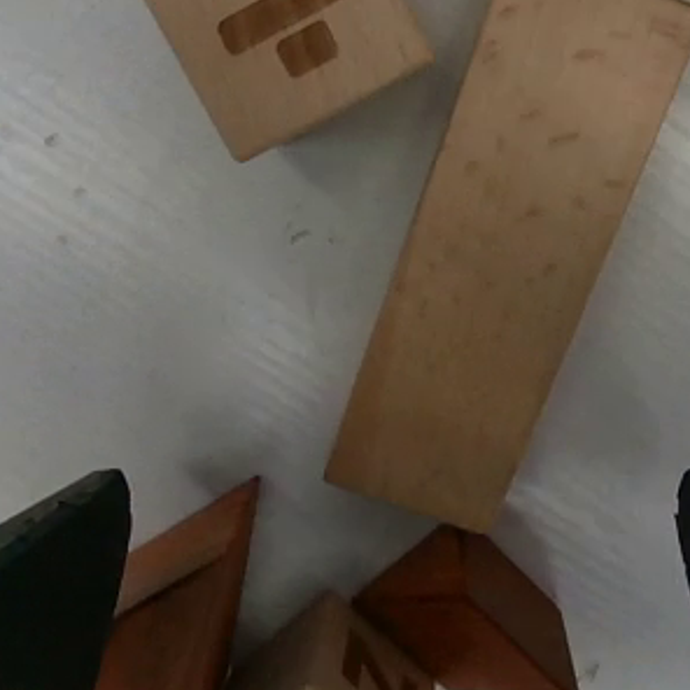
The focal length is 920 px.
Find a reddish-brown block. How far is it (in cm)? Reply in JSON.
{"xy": [453, 602], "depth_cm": 14.6}
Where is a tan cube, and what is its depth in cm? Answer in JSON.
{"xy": [276, 3], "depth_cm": 11.1}
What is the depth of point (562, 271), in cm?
13.7
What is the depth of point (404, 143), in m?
0.141
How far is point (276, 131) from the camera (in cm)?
11.6
